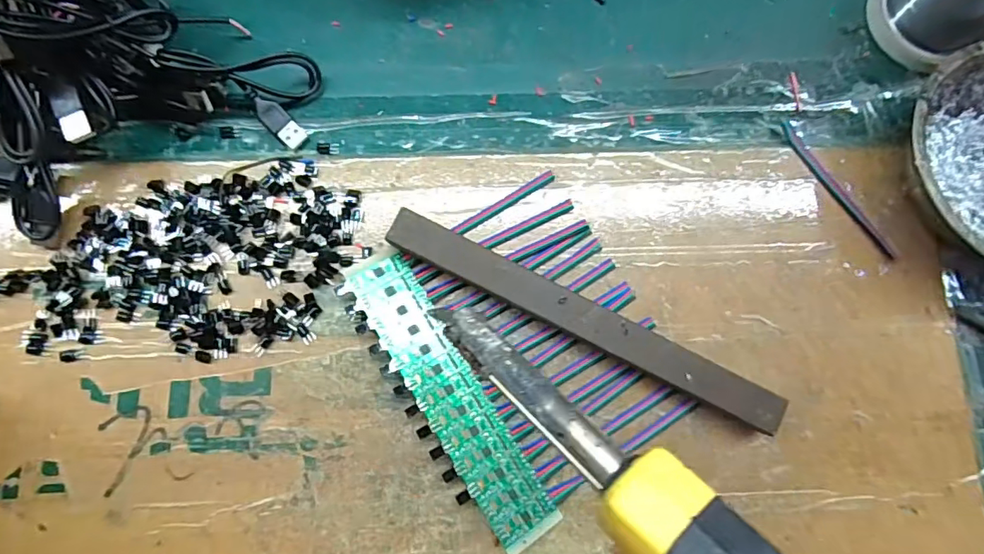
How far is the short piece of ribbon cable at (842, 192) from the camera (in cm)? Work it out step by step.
Endpoints: (781, 122), (892, 260)
Real span ≈ 10.1 cm
Span in pixels = √((892 − 781)² + (260 − 122)²) = 177 px
Focal length ≈ 520 px
Distance from the camera = focal length × real span ÷ span in pixels = 520 × 10.1 ÷ 177 = 29.7 cm
